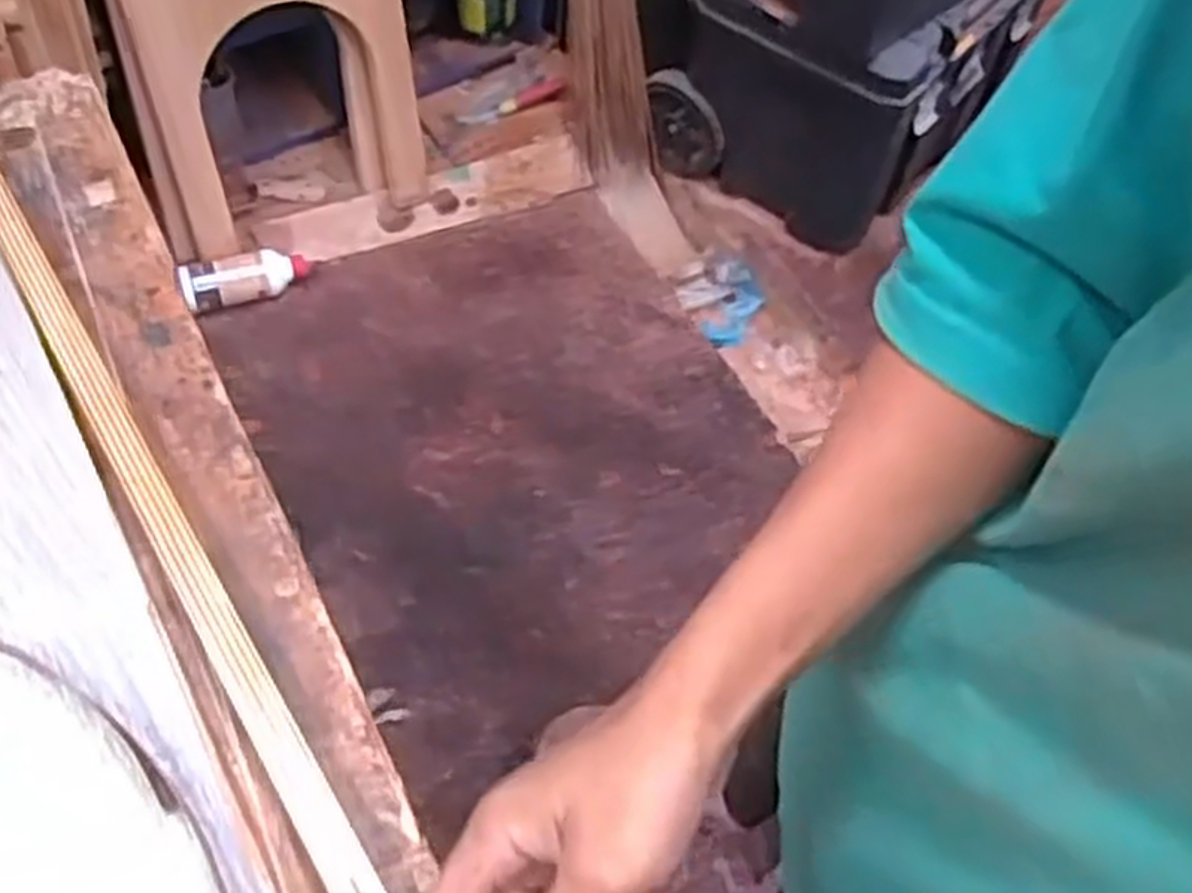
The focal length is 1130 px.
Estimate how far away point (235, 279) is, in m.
1.666
